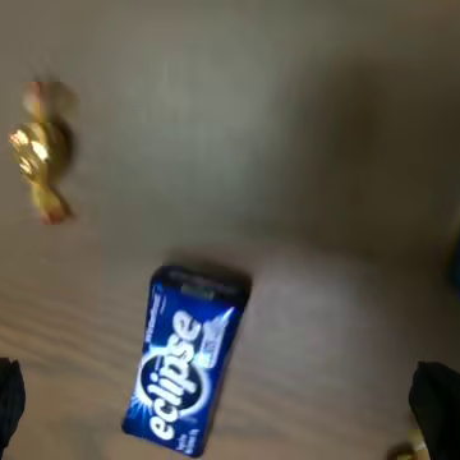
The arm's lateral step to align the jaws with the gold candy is 75 mm left.
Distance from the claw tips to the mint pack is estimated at 74 mm.
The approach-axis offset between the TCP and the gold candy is 90 mm.
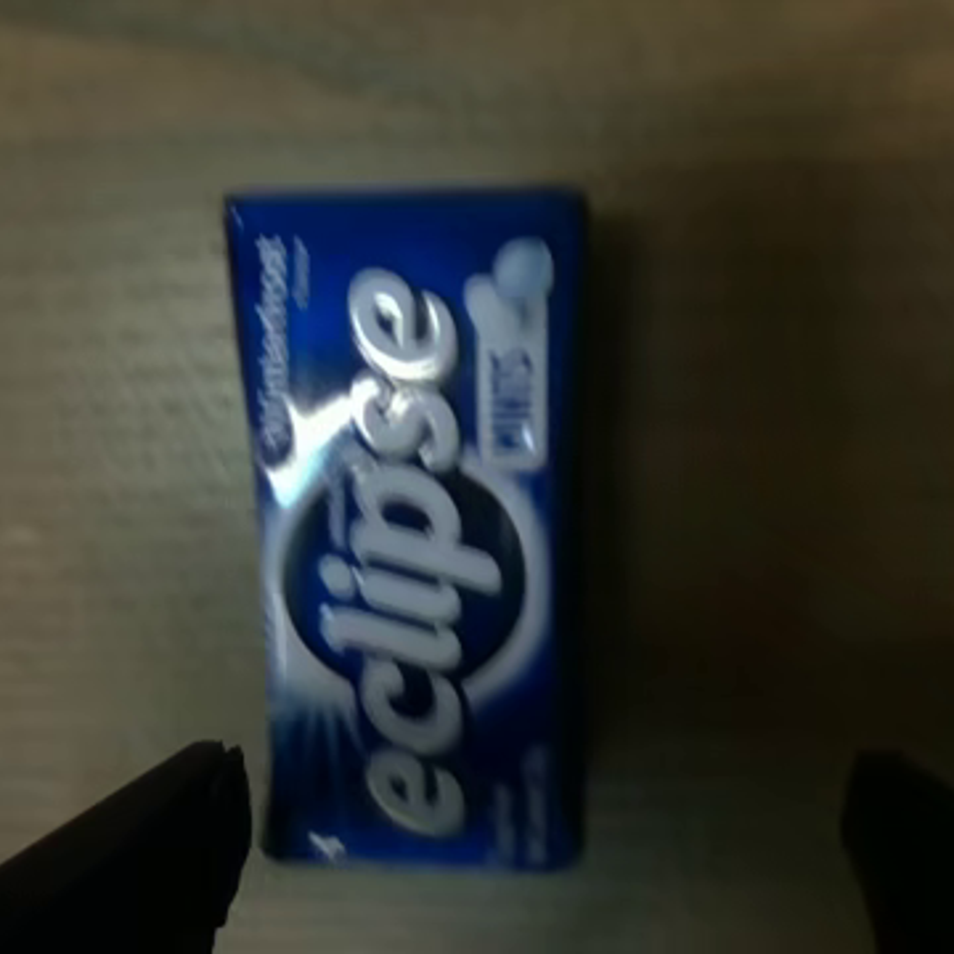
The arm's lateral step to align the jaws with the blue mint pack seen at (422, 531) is 14 mm left.
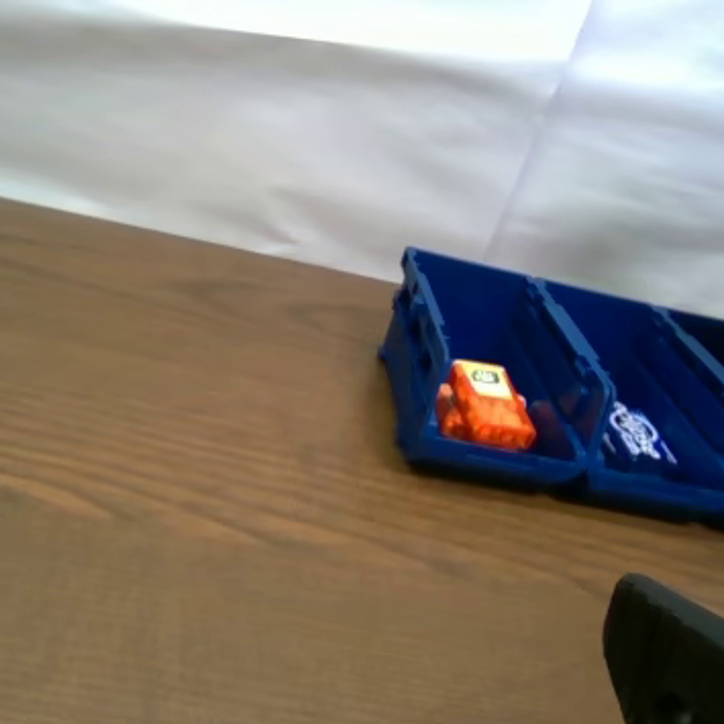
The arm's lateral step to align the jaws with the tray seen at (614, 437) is 191 mm right.
